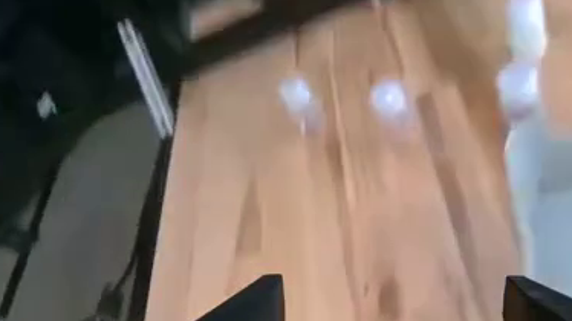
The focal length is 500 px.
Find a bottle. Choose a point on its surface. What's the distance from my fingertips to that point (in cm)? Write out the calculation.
Where the fingertips would meet: pixel (403, 295), depth ≈ 10.9 cm
Bottle: pixel (523, 8), depth ≈ 46.6 cm
Forward = object depth − fingertip depth = 46.6 − 10.9 = 35.7 cm
Right of the fingertips ≈ 14.8 cm
Down from the fingertips ≈ -20.8 cm
Distance = √(forward² + right² + down²) = √(35.7² + 14.8² + (-20.8)²) = 43.9 cm
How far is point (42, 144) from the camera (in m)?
0.757
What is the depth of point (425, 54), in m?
0.569
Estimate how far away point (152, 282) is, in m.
0.517
